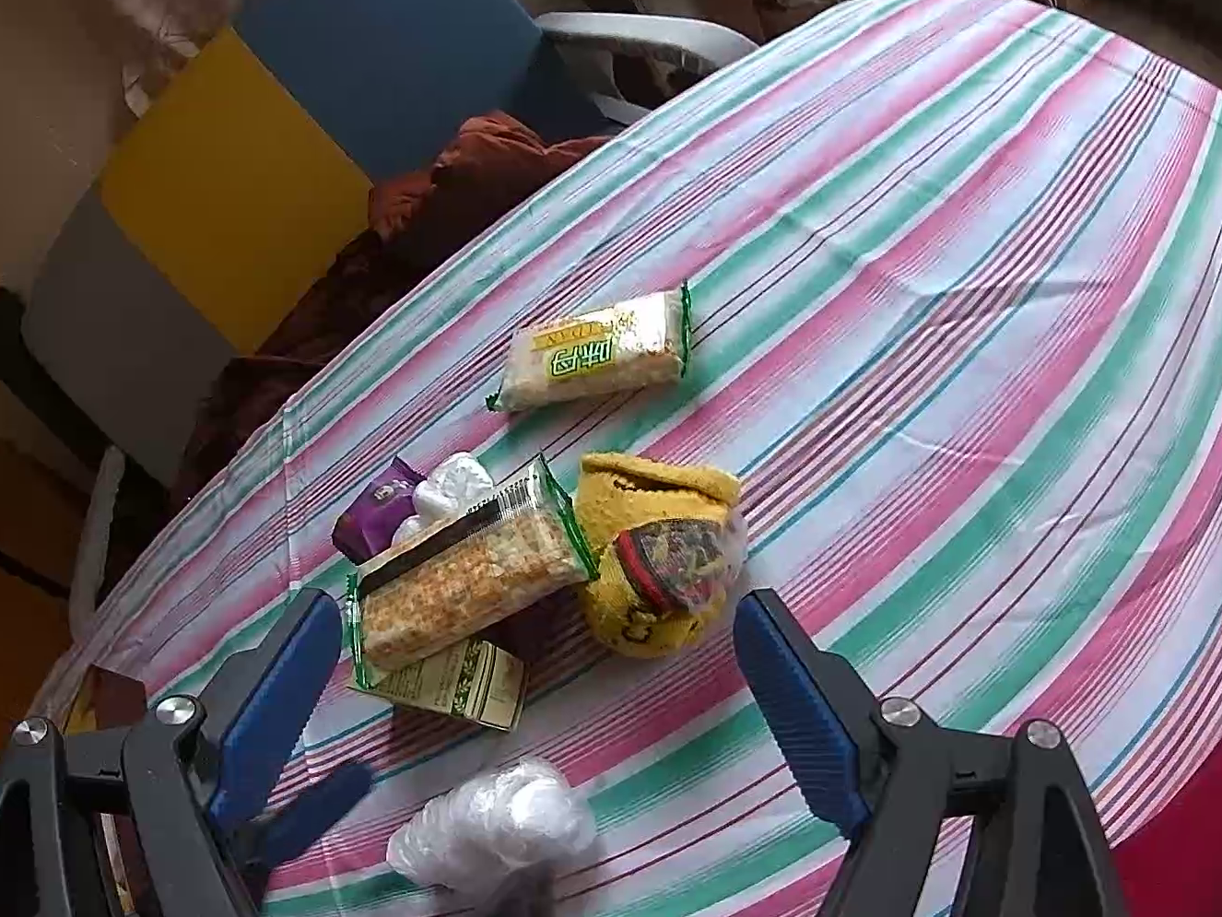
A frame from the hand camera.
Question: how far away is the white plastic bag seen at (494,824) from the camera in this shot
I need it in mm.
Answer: 146 mm.

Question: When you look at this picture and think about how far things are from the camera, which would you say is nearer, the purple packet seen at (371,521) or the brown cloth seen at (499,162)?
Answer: Pretty sure it's the purple packet.

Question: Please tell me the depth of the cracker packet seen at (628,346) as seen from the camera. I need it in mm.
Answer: 256 mm.

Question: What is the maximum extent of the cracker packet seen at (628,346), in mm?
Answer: 99 mm end to end.

